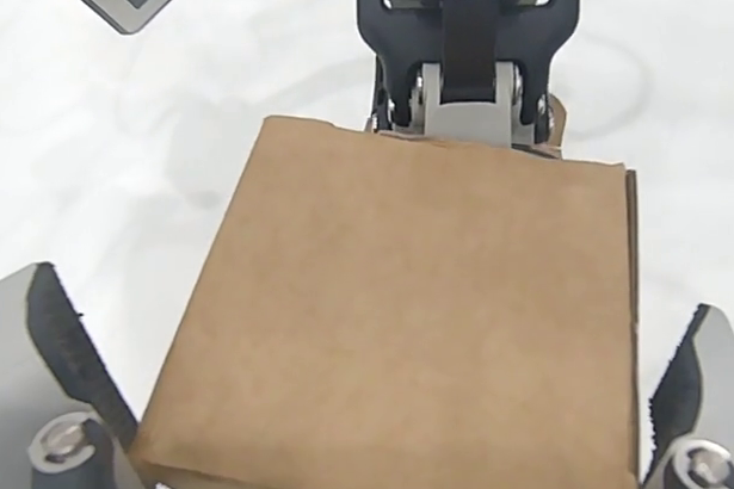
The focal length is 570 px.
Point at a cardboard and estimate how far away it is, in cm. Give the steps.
Pixel: (402, 365)
Edges: (183, 320), (636, 387)
Span in pixels = sqrt((636 - 183)**2 + (387 - 320)**2) = 458 px
Physical span ~ 7.9 cm
Distance from the camera = focal length * physical span / span in pixels = 570 * 7.9 / 458 = 9.8 cm
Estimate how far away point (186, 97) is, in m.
0.25
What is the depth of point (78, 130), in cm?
24.1
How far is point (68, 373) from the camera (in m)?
0.10
